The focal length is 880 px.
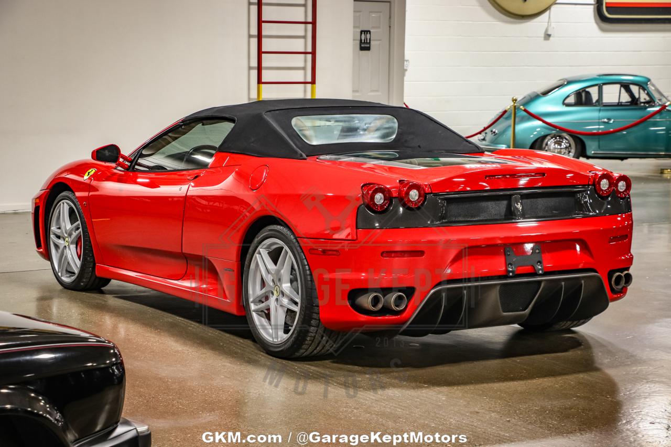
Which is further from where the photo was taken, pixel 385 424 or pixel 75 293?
pixel 75 293

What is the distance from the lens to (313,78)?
466 inches

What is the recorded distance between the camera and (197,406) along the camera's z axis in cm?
349

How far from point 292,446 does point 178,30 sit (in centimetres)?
896

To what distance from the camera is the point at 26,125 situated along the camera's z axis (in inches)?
419

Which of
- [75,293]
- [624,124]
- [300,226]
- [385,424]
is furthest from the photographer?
[624,124]

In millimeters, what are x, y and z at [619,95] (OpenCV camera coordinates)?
(4802, -2173, 14961)

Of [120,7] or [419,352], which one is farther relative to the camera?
[120,7]

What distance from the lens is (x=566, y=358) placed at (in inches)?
166

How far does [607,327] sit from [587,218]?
1045 millimetres

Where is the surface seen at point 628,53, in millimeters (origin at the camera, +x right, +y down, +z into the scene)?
(6322, -3672, 19062)

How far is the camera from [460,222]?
3.81 m

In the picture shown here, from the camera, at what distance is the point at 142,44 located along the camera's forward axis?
11086 mm

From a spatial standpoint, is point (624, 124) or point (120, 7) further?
point (624, 124)

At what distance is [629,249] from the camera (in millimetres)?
4129

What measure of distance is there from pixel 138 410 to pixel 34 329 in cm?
147

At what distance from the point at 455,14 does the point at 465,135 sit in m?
2.44

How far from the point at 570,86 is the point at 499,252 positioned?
37.4 feet

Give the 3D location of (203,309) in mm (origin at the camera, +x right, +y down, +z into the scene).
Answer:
(-797, 518, 5324)

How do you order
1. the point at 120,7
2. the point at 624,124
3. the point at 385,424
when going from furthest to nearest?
1. the point at 624,124
2. the point at 120,7
3. the point at 385,424

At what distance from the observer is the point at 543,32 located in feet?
60.1

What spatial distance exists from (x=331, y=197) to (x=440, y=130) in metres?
1.30

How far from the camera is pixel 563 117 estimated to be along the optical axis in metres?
14.4
